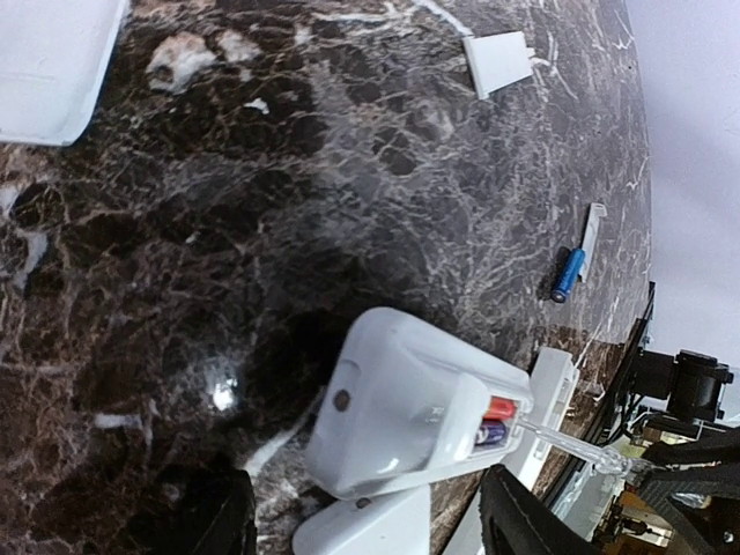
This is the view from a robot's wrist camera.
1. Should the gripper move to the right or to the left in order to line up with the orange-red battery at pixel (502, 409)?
right
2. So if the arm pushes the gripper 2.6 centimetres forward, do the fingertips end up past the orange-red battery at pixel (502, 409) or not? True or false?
false
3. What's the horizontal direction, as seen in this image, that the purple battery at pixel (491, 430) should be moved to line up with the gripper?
left
